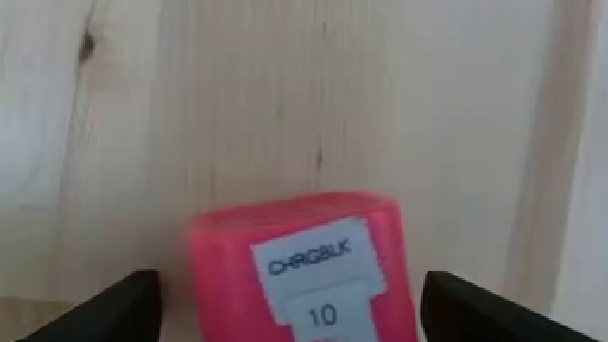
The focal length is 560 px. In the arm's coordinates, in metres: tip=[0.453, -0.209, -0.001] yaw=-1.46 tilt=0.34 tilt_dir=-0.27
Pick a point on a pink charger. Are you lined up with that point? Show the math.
Pink charger: at (301, 289)
Going straight down, the gripper lands at: (294, 298)
Offset right in the image ≈ -0.006 m
Offset up in the image ≈ 0.009 m
Image right, in the arm's axes = (cos(yaw), sin(yaw)) = (cos(-1.46), sin(-1.46)) = (0.111, -0.994)
Image up, in the arm's axes = (-sin(yaw), cos(yaw)) = (0.994, 0.111)
Move = offset right × image right + offset up × image up = -0.006 × (0.111, -0.994) + 0.009 × (0.994, 0.111) = (0.008, 0.007) m
Target = tip + move = (0.453, -0.209) + (0.008, 0.007) = (0.461, -0.202) m
Distance to move = √(0.008² + 0.007²) = 0.011 m
Lined up (within 0.02 m)? 0.011 < 0.02, so yes
